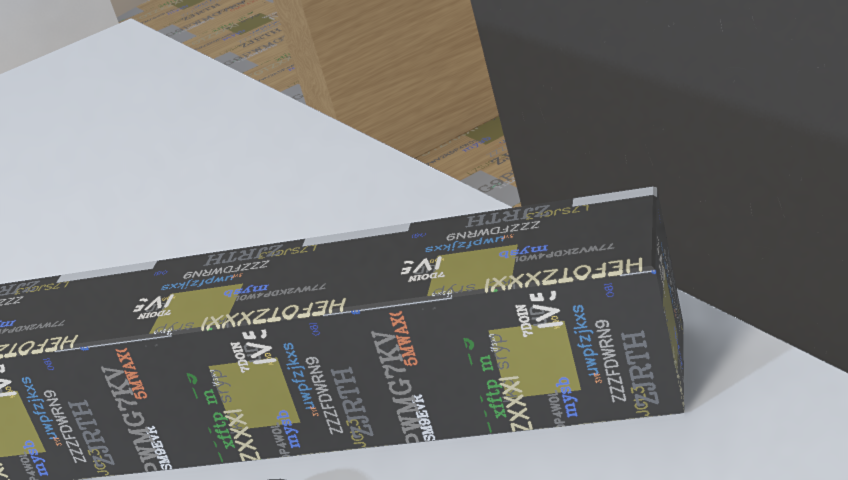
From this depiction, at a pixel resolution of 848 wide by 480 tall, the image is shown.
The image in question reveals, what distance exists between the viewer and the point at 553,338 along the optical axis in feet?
1.119

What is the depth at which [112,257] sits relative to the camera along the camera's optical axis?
50.0 centimetres

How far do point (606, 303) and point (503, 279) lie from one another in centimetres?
2.5

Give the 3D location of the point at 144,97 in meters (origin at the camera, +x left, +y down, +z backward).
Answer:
(0.121, -0.062, -0.630)

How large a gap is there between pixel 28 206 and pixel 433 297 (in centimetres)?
26.8

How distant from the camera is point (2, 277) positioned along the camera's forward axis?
0.509 meters

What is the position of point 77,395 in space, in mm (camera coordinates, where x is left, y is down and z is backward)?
(89, 40, -371)

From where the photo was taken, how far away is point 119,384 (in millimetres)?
368

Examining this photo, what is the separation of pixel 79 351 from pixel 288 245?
0.196ft

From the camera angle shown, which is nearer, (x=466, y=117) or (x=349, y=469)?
(x=349, y=469)

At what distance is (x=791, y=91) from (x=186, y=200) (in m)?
0.277

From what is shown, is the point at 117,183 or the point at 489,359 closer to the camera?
the point at 489,359

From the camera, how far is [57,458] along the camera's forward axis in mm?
384

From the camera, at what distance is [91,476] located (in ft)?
1.264

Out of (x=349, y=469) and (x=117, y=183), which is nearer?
(x=349, y=469)

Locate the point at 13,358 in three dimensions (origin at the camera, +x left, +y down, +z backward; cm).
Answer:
(10.4, 3.0, -36.8)

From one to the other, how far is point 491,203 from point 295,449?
0.127 m

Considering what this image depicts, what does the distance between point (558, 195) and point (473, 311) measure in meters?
0.535

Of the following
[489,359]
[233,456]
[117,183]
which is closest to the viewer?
[489,359]

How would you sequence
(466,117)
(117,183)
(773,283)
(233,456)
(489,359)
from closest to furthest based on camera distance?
(489,359), (233,456), (117,183), (773,283), (466,117)

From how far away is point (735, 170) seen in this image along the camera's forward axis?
70.2 cm

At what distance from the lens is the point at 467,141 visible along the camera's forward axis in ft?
8.158

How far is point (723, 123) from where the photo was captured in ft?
2.273
